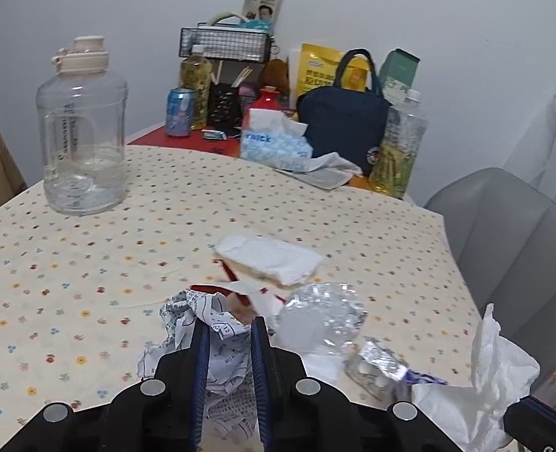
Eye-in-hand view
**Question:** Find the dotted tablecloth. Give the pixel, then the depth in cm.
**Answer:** <20, 309>, 20.5 centimeters

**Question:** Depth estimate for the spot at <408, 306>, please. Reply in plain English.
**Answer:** Depth: 34.0 centimeters.

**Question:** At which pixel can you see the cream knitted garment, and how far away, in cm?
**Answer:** I can't tell, because I don't see any cream knitted garment.

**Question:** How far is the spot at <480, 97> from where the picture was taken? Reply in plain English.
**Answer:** 89.5 centimeters, roughly.

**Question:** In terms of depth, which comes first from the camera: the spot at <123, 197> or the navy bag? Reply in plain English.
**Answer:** The spot at <123, 197> is in front.

